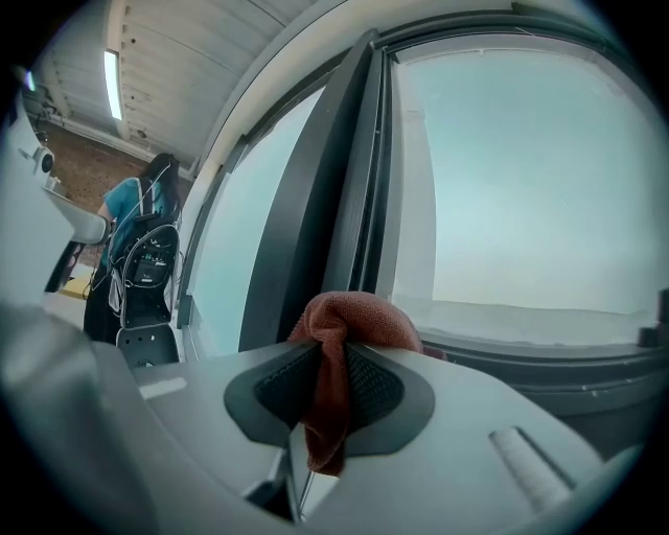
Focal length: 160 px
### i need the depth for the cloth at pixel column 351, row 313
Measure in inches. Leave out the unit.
3.8

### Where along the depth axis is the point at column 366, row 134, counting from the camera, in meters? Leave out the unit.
0.157

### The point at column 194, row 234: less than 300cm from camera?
Yes

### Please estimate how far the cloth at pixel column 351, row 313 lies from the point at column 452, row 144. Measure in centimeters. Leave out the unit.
27.7

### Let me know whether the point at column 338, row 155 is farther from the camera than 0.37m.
No

